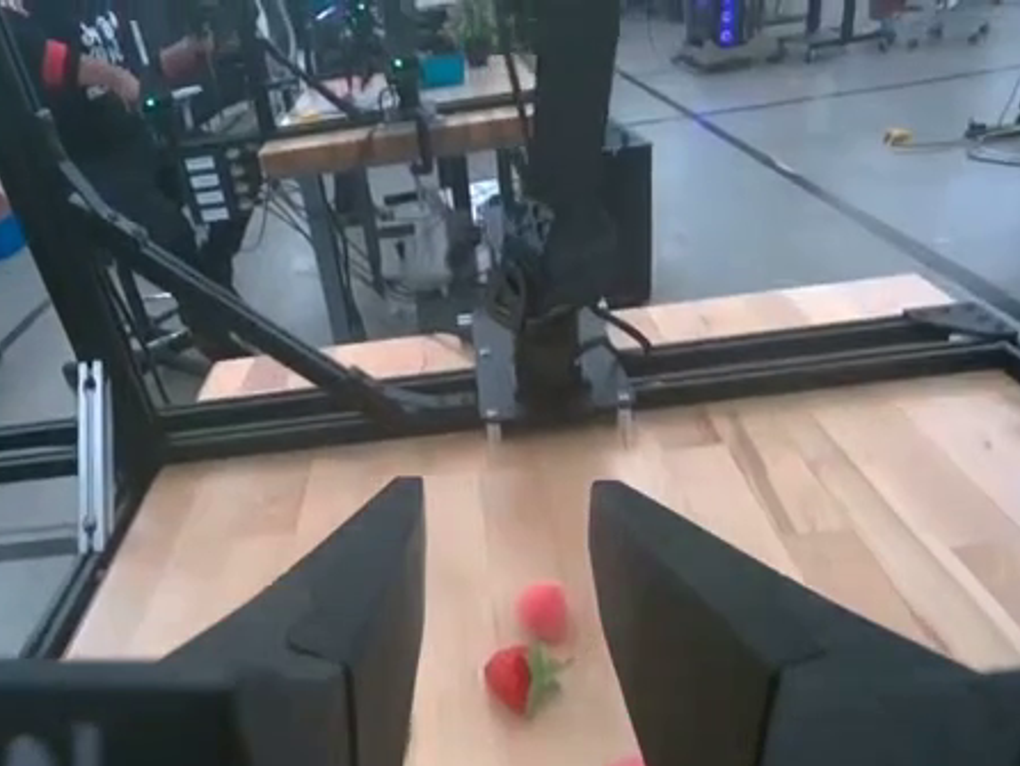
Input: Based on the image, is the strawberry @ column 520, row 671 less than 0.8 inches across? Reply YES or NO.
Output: NO
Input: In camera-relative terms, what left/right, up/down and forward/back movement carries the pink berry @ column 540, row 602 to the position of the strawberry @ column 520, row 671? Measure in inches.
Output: 0.7 inches to the left, 1.0 inches down, 1.7 inches back
